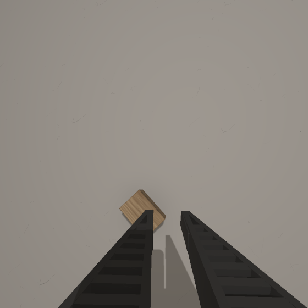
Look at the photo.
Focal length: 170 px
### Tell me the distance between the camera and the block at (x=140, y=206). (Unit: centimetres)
21.4cm

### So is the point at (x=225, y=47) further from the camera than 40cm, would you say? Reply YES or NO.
NO

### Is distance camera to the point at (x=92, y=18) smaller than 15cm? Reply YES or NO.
NO

